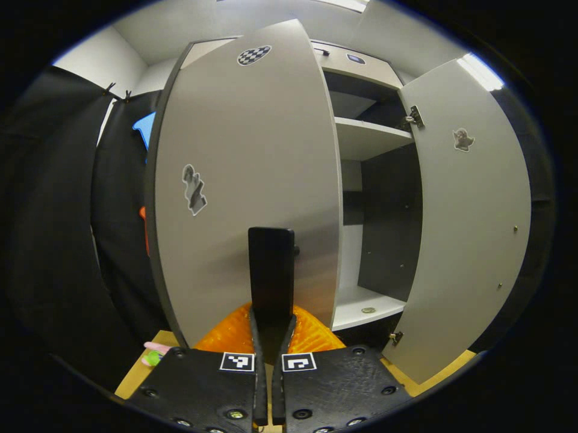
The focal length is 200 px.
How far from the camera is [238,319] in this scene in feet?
0.34

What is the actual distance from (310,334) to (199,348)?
6.1 centimetres

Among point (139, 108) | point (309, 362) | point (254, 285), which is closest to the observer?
point (309, 362)

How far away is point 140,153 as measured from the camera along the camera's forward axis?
0.38m

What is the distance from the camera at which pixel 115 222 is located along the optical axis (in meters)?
0.37

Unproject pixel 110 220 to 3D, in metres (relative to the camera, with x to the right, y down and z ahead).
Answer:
(-0.490, 0.010, 0.361)

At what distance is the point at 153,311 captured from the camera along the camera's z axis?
410mm

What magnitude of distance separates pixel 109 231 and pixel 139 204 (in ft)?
0.47

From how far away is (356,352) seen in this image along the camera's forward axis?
0.201 feet

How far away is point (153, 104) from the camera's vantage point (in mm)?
374

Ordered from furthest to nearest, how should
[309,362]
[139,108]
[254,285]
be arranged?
[139,108] > [254,285] > [309,362]

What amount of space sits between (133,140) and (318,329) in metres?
0.62

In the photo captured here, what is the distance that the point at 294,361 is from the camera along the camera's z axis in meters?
0.06

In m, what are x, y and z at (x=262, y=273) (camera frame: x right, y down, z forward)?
(-0.016, 0.039, 0.109)

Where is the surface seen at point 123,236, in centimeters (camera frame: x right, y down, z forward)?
(-44.7, 5.9, 37.9)

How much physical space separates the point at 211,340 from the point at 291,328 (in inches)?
1.81

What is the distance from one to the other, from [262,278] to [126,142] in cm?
58.1

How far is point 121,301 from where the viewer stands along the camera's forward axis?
36.8 centimetres

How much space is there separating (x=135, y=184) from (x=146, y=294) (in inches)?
14.14

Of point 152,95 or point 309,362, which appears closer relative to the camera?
point 309,362

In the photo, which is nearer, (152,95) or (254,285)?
(254,285)

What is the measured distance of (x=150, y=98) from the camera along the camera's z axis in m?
0.37

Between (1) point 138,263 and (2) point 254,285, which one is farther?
(1) point 138,263
